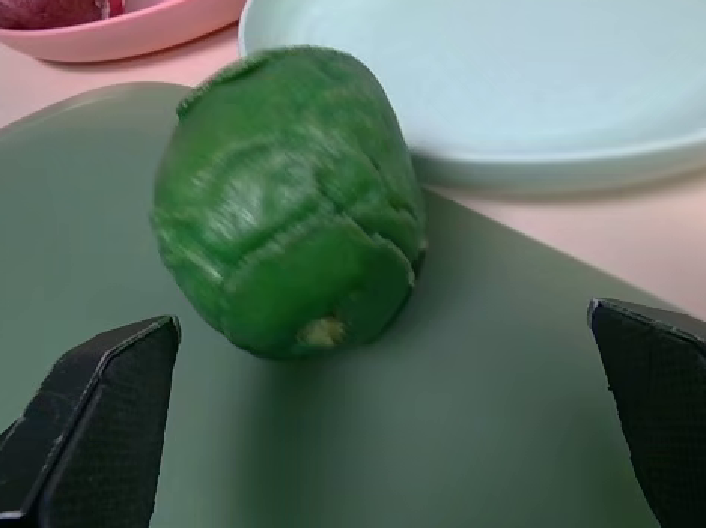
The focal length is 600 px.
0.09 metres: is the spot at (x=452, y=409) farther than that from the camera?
Yep

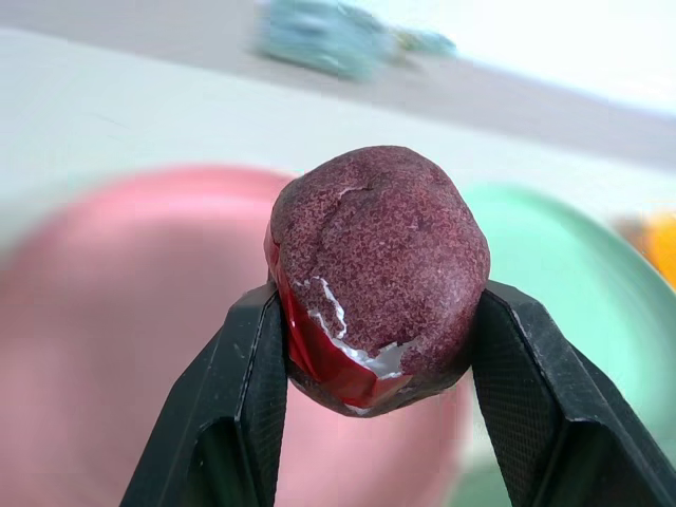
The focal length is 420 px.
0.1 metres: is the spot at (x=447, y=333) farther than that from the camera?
Nope

